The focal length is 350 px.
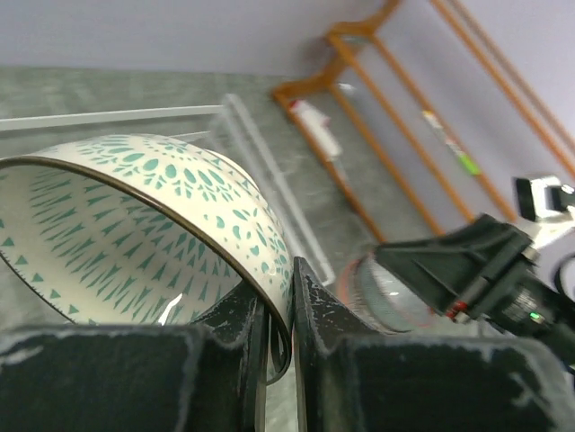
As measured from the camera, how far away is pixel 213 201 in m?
0.098

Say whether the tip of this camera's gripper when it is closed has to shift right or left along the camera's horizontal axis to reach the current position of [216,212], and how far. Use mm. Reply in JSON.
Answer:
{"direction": "left", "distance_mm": 20}

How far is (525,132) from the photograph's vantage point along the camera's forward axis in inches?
24.04

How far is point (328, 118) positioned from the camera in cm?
74.2

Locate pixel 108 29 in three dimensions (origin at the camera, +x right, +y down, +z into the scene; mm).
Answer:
(-236, -249, 459)

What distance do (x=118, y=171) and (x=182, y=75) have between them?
562 mm

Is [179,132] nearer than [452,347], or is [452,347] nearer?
[452,347]

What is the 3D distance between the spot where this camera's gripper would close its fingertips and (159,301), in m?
0.064

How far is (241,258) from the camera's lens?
0.299ft

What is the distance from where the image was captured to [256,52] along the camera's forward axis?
0.631m

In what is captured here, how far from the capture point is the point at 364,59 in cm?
69.4

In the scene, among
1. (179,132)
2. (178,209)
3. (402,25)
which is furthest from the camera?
(402,25)

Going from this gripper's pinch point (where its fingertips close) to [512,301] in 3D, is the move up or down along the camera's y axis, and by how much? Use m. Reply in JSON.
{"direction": "down", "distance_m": 0.055}

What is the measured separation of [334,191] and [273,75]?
276mm

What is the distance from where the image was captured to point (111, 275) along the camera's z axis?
15.4 centimetres

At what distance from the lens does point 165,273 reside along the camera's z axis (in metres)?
0.162

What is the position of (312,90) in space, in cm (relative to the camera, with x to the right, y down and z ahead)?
(5.3, -26.5, 72.9)

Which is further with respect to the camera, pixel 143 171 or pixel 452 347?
pixel 143 171

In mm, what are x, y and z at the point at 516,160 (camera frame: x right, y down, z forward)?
(414, -104, 629)

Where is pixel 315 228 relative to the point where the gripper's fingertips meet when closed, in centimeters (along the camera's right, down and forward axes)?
(4.7, -0.2, 43.6)

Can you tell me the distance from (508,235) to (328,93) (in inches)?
22.22

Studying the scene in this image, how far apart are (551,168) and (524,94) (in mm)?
133

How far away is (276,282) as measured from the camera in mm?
101

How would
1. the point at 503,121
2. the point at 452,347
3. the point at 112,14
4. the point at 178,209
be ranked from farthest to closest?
the point at 503,121
the point at 112,14
the point at 178,209
the point at 452,347

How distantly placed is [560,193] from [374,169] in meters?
0.450

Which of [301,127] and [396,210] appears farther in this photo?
[396,210]

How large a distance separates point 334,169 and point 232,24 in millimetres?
288
